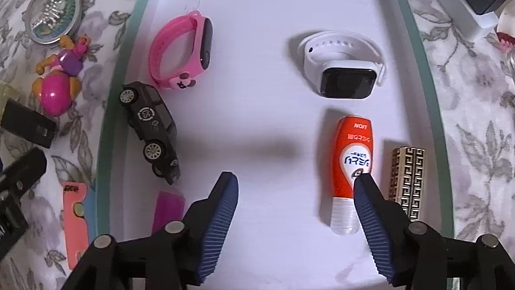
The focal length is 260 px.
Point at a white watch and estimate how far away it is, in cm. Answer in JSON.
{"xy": [343, 64], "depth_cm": 16.0}
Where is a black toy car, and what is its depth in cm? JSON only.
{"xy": [150, 117], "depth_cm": 14.3}
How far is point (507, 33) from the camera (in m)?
0.251
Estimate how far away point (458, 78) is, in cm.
20.9
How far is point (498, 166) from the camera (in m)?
0.182
